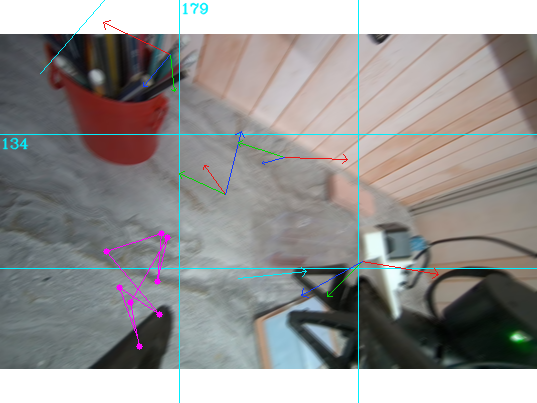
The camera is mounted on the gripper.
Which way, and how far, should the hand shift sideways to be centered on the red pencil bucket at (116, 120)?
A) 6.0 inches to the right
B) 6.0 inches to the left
B

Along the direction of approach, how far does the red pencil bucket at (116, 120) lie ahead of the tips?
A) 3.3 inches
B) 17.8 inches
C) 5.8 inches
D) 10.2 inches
C

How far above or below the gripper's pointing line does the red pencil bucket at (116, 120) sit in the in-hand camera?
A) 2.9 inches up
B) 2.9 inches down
A

